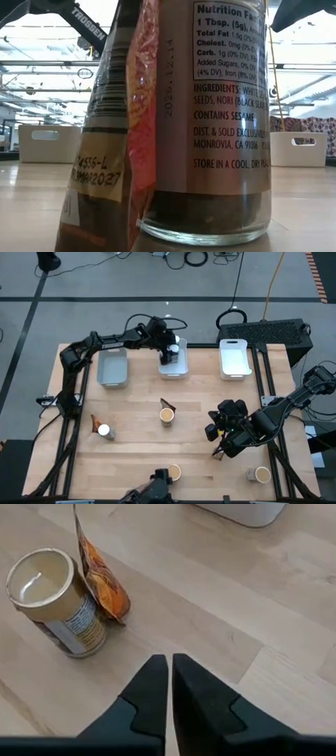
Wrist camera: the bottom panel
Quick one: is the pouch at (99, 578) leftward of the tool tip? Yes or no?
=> yes
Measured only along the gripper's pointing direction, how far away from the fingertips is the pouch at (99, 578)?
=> 19.9 centimeters
